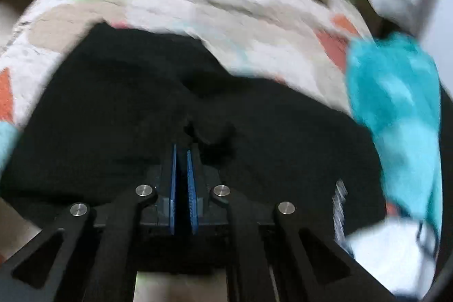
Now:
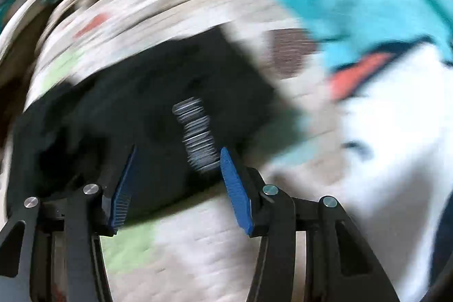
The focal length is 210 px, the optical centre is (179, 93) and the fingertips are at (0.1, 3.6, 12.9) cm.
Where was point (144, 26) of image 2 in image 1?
[231, 17]
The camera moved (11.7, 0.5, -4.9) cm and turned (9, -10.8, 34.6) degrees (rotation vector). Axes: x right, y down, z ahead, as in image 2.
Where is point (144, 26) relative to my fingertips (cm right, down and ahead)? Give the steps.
Same point in image 1: (231, 17)
Lens distortion: small
Corrected for the turn = (231, 17) rotated by (-9, 10.8, -34.6) degrees = (225, 21)
Parallax in x = 225 - 144 = 81 px
Pixels from centre = 225 - 179 = 46 px
Depth = (focal length · move right - pixels from centre · move ahead) / parallax = (210 · 11.7 - 46 · (-4.9)) / 81 = (2457 - (-225.4)) / 81 = 2682.4 / 81 = 33.1 cm
Right of the camera ≈ -5.7 cm
Down from the camera ≈ -11.0 cm
Offset = (right, down, depth) - fingertips = (-5.7, -11.0, 33.1) - (0.1, 3.6, 12.9) = (-5.8, -14.6, 20.2) cm
If I closed now, would that point be between the fingertips? no
